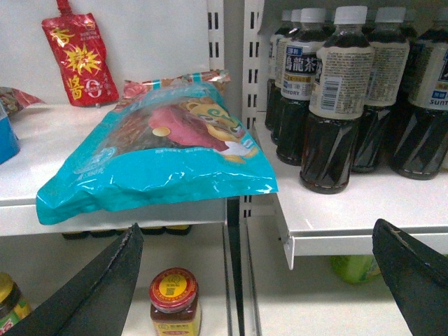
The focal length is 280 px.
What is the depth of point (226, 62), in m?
0.56
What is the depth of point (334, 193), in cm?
36.0
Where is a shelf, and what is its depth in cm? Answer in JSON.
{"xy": [364, 210], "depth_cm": 33.3}
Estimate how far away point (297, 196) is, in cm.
35.8
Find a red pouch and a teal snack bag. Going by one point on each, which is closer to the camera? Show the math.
Red pouch: pixel (78, 60), depth ≈ 50.4 cm
Teal snack bag: pixel (169, 154), depth ≈ 26.2 cm
Comparison: 26.2 < 50.4
Answer: teal snack bag
